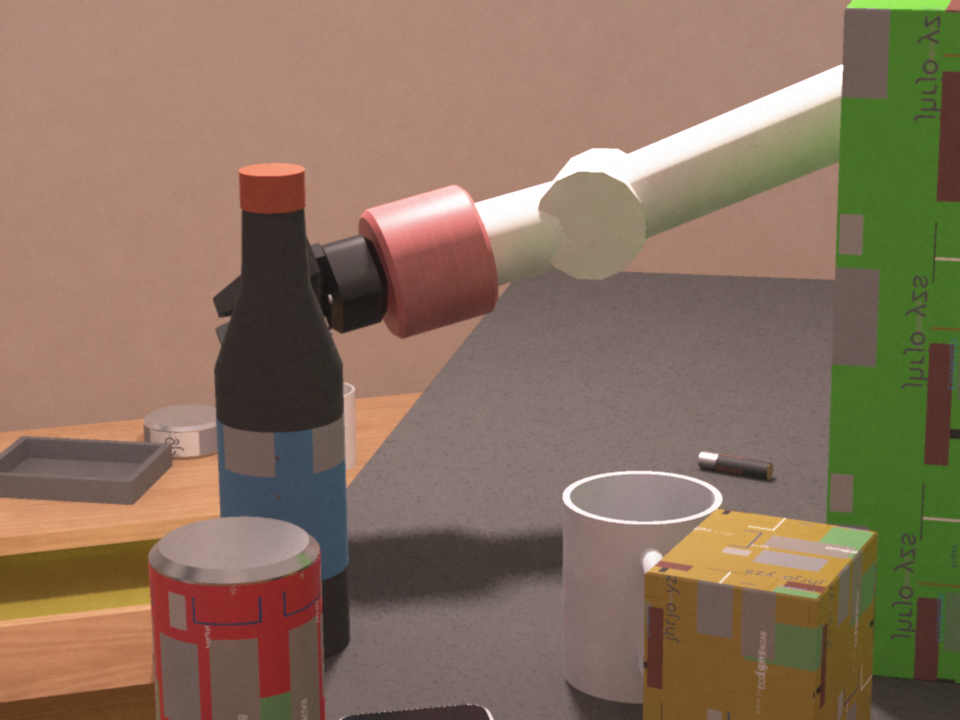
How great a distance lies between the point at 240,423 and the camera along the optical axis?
3.343ft

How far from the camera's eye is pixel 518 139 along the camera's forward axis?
156.09 inches

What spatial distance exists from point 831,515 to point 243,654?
0.31 meters

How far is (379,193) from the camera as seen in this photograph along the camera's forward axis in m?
3.92

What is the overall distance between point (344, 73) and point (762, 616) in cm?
312.9

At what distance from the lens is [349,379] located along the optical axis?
399.0 cm

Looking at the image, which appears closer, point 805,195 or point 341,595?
point 341,595

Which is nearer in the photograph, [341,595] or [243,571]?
[243,571]

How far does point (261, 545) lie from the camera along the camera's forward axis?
855mm

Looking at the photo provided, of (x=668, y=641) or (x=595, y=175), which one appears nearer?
(x=668, y=641)

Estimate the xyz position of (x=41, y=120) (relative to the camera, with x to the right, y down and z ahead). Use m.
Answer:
(-0.732, -0.400, 3.713)

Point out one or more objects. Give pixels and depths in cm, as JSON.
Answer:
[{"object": "battery", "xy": [735, 465], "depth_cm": 130.2}]

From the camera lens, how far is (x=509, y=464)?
1330 mm

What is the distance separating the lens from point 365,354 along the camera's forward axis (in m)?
3.99

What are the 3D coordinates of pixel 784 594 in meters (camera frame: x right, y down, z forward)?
(0.107, 0.082, 0.780)

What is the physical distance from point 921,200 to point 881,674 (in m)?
0.22

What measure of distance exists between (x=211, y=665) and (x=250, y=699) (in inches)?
0.79

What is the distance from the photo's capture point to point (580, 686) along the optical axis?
1.02 meters
